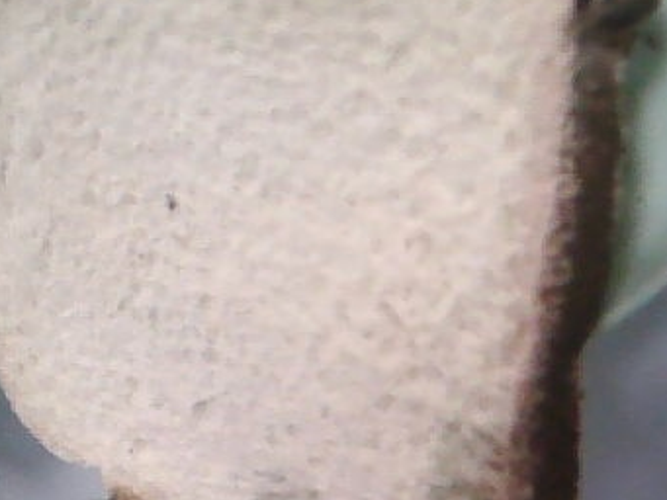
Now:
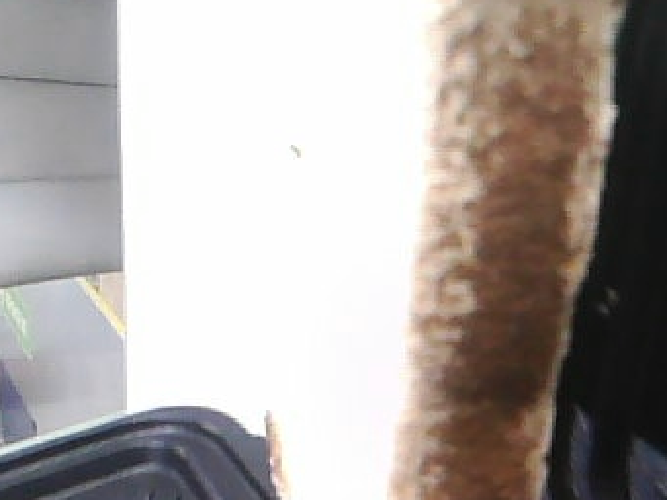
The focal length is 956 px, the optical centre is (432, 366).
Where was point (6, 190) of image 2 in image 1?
out of view
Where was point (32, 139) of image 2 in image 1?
out of view
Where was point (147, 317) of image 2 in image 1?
out of view
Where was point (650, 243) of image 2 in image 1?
out of view
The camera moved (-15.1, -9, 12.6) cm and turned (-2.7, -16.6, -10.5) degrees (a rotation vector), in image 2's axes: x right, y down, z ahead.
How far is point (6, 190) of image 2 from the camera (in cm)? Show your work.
Match in image 1: out of view, so can't triangulate
Estimated depth ≈ 120.9 cm
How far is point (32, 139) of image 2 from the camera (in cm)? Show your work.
Match in image 1: out of view, so can't triangulate
Estimated depth ≈ 122.1 cm
